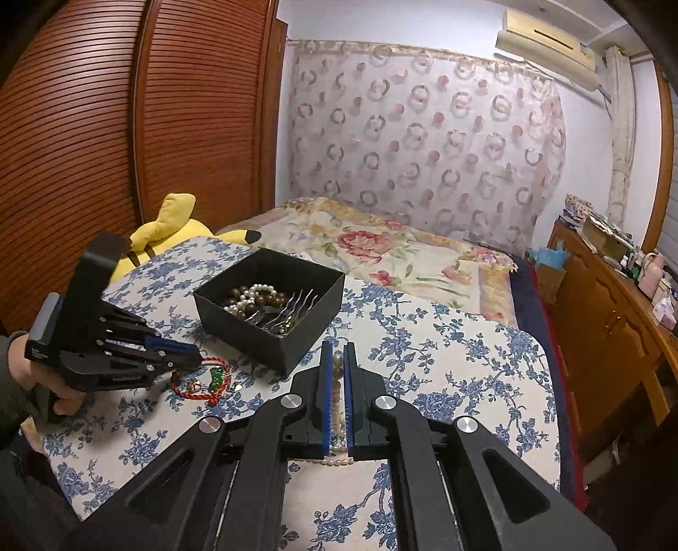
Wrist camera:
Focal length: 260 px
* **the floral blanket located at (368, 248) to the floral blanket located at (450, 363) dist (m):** 0.922
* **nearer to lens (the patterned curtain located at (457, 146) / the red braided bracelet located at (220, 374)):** red braided bracelet
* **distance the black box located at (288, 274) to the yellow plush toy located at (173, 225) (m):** 0.530
